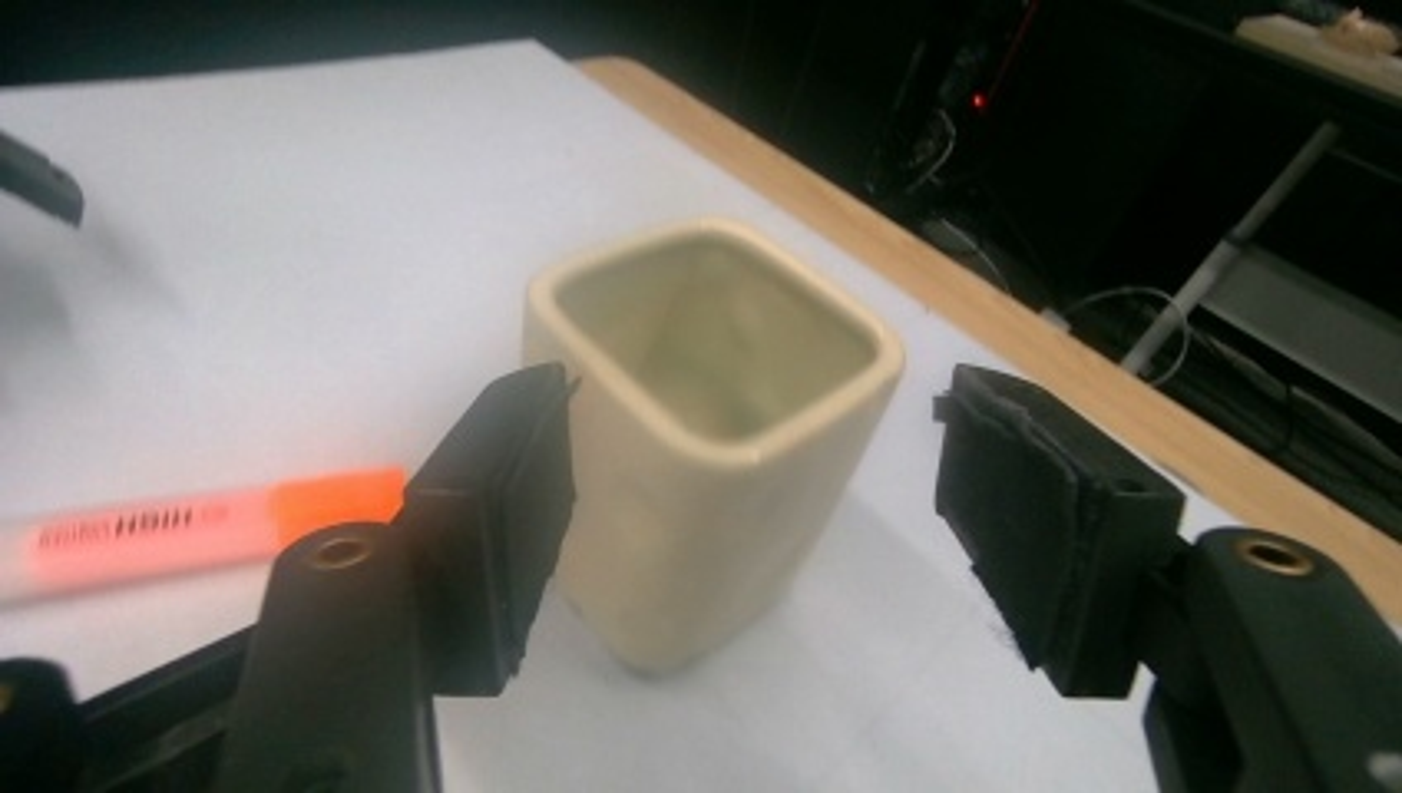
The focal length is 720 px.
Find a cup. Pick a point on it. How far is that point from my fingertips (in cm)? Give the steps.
Where the fingertips would meet: at (756, 450), depth ≈ 11.2 cm
Cup: at (712, 447), depth ≈ 15.3 cm
Ahead = object depth − fingertip depth = 15.3 − 11.2 = 4.1 cm
Right of the fingertips ≈ -0.6 cm
Down from the fingertips ≈ 0.2 cm
Total distance = √(ahead² + right² + down²) = √(4.1² + (-0.6)² + 0.2²) = 4.1 cm
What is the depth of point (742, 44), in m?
1.319
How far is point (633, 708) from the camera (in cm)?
21.8
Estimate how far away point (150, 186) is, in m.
0.350
